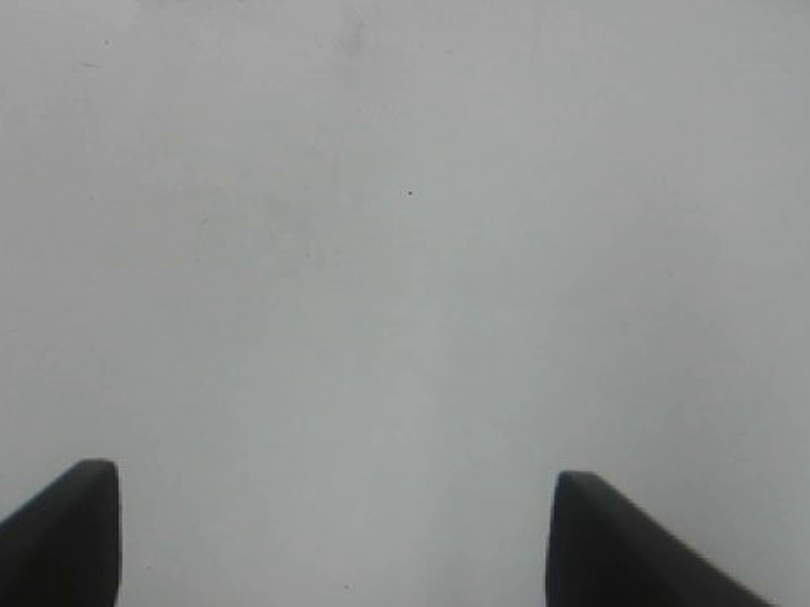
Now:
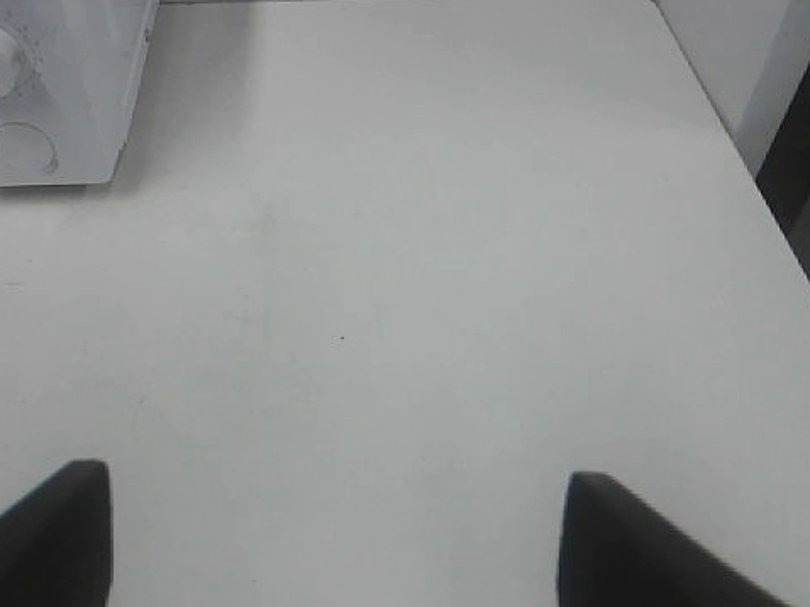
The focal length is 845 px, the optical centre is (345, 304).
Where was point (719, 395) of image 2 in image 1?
[769, 331]
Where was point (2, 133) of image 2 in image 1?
out of view
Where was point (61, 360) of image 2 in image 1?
[132, 165]
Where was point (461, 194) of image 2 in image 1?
[568, 49]
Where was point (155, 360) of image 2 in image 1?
[223, 184]
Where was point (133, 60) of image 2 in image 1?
out of view
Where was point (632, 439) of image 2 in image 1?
[672, 360]
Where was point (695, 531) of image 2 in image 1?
[705, 460]
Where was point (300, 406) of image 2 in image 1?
[359, 262]
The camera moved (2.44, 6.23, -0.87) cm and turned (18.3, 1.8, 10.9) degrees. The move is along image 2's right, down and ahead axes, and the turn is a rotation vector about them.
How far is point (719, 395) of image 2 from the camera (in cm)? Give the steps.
Match in image 1: (769, 331)
Lens distortion: small
With the camera's turn undone = (769, 331) rotated by (-18.3, -1.8, -10.9) degrees = (779, 525)
Shift in y = 525 - 395 = 130 px
Pixels from centre = 525 - 304 = 221 px
Depth = (focal length * move down - pixels from centre * move ahead) / shift = (845 * 6.23 - 221 * (-0.87)) / 130 = (5264.35 - (-192.27)) / 130 = 5456.62 / 130 = 42.0 cm
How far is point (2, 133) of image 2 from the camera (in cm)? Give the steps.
Match in image 1: out of view, so can't triangulate
Depth by eye: about 47.9 cm
